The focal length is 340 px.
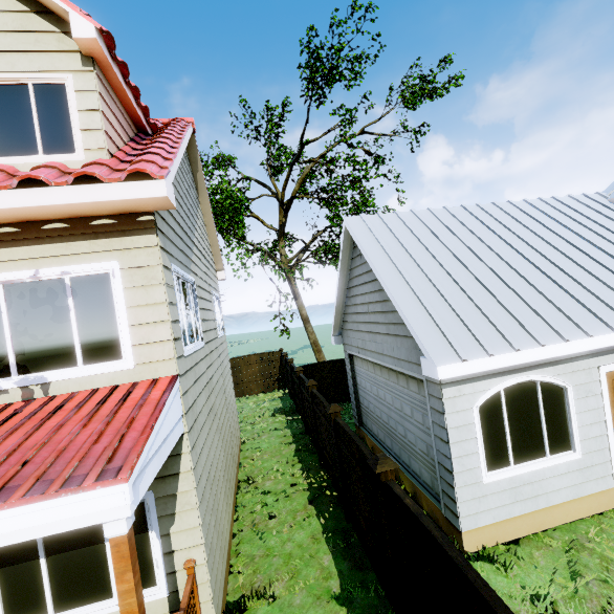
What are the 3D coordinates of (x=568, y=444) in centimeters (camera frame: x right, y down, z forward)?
(474, 250, 589)

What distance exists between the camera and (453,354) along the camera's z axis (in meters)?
5.14

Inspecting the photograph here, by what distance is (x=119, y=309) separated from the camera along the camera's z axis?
4.39 m

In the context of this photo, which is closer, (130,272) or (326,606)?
(130,272)

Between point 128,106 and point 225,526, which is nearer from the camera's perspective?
point 128,106

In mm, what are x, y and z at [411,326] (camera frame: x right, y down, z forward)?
(1772, 331, 5613)

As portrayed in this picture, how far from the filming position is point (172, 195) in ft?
14.4

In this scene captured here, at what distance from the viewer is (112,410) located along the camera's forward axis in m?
3.61

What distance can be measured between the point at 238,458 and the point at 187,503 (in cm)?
652

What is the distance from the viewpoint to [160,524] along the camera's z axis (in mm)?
4384

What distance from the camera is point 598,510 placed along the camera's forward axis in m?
5.90

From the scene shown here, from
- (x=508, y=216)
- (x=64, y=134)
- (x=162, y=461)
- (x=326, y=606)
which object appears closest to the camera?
(x=162, y=461)

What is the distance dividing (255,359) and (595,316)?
54.8 feet

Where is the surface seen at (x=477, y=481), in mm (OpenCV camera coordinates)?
(2877, 2942, 5518)

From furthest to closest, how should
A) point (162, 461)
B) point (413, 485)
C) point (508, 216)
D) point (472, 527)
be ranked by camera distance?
point (508, 216), point (413, 485), point (472, 527), point (162, 461)

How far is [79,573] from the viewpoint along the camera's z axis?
427 cm

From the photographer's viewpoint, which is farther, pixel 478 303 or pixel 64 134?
pixel 478 303

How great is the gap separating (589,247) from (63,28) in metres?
10.2

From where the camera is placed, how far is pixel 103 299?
4.42 m

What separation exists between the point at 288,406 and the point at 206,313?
9512mm

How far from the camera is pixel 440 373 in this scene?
4.97 metres

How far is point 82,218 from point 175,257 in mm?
1323

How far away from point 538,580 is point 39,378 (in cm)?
757
